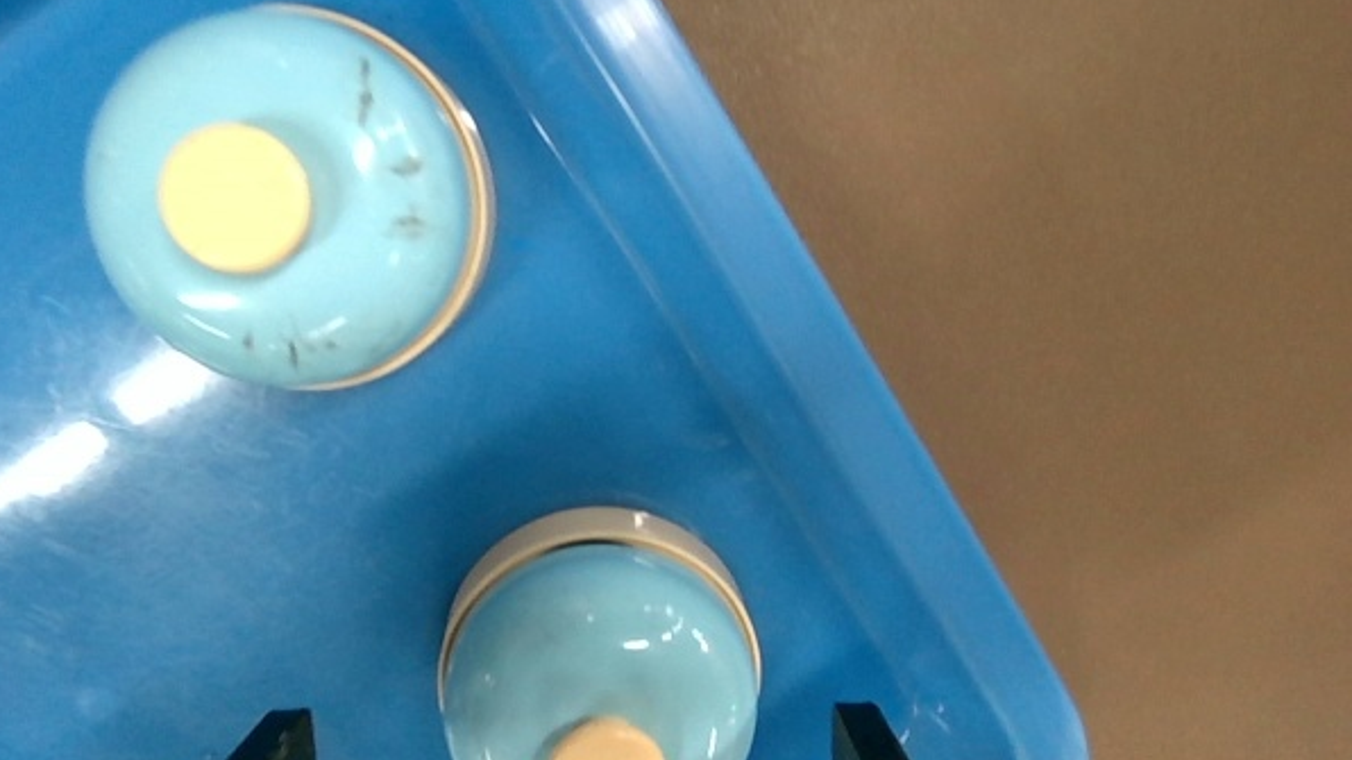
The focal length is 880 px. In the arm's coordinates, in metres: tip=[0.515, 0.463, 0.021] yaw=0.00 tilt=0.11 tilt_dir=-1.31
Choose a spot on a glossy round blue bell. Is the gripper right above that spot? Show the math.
Glossy round blue bell: at (597, 659)
Going straight down, the gripper lands at: (573, 722)
Error right in the image ≈ 0.005 m
Error up in the image ≈ 0.020 m
Image right, in the arm's axes = (cos(yaw), sin(yaw)) = (cos(0.00), sin(0.00)) = (1.000, 0.000)
Image up, in the arm's axes = (-sin(yaw), cos(yaw)) = (0.000, 1.000)
Move = error right × image right + error up × image up = 0.005 × (1.000, 0.000) + 0.020 × (0.000, 1.000) = (0.005, 0.020) m
Goal = tip + move = (0.515, 0.463) + (0.005, 0.020) = (0.520, 0.483) m
Distance to move = √(0.005² + 0.020²) = 0.021 m
Lined up (within 0.02 m)? 0.021 ≥ 0.02, so no
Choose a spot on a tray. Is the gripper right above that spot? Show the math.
Tray: at (155, 552)
Going straight down, the gripper lands at: (573, 722)
Error right in the image ≈ -0.084 m
Error up in the image ≈ 0.027 m
Image right, in the arm's axes = (cos(yaw), sin(yaw)) = (cos(0.00), sin(0.00)) = (1.000, 0.000)
Image up, in the arm's axes = (-sin(yaw), cos(yaw)) = (0.000, 1.000)
Move = error right × image right + error up × image up = -0.084 × (1.000, 0.000) + 0.027 × (0.000, 1.000) = (-0.084, 0.027) m
Goal = tip + move = (0.515, 0.463) + (-0.084, 0.027) = (0.431, 0.490) m
Distance to move = √((-0.084)² + 0.027²) = 0.088 m
Lined up (within 0.02 m)? 0.088 ≥ 0.02, so no
